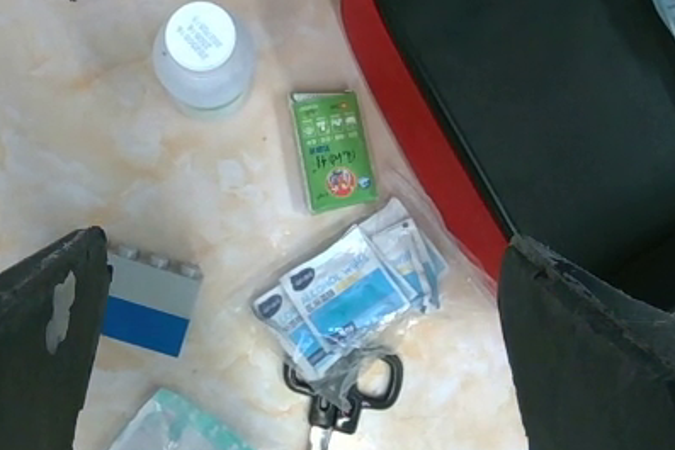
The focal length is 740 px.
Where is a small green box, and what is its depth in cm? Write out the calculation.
Location: (335, 163)
Edges: (321, 94), (344, 205)
Span in the image = sqrt((344 - 321)**2 + (205 - 94)**2) = 113 px
Actual span ~ 5.8 cm
Depth = focal length * actual span / span in the image = 740 * 5.8 / 113 = 38.0 cm
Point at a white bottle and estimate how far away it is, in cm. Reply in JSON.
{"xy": [201, 45], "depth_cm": 29.5}
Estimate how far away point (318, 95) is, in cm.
38.2
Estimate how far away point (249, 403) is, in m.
0.384
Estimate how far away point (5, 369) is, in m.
0.099
